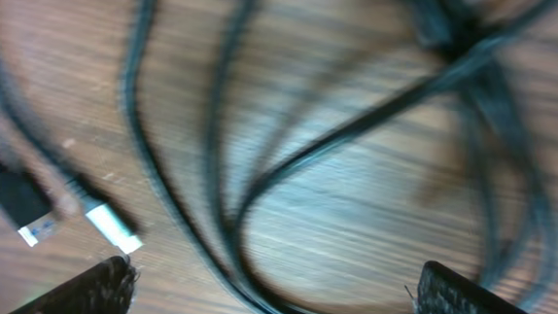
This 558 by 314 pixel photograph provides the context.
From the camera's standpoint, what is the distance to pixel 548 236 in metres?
0.104

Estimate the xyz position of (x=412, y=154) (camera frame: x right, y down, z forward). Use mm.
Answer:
(41, -1, 98)

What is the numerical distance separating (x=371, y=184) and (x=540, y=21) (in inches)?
2.39

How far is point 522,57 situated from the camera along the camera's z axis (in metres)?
0.076

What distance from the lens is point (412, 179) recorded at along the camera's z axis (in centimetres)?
10.3

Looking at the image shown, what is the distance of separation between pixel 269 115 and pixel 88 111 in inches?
2.73

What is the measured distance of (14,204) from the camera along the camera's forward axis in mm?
162

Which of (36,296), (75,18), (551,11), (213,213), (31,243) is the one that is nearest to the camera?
(551,11)

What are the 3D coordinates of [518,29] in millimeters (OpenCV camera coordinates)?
(56, -30, 73)

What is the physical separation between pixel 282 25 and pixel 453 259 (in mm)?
105

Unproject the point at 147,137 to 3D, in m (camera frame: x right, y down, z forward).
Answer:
(-0.049, -0.007, 0.118)

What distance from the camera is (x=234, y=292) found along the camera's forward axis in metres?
0.167

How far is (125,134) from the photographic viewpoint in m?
0.119

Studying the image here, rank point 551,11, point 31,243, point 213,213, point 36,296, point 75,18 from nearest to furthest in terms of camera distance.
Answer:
1. point 551,11
2. point 75,18
3. point 213,213
4. point 31,243
5. point 36,296

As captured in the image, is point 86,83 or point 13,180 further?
point 13,180

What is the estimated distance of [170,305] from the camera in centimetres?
19.2

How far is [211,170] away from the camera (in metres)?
0.120

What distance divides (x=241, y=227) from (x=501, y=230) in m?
0.097

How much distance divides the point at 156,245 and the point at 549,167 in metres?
0.160

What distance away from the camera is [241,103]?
0.330ft

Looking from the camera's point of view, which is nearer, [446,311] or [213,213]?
[446,311]

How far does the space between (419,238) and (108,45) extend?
0.414ft

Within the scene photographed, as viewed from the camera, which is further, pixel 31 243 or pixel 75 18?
pixel 31 243
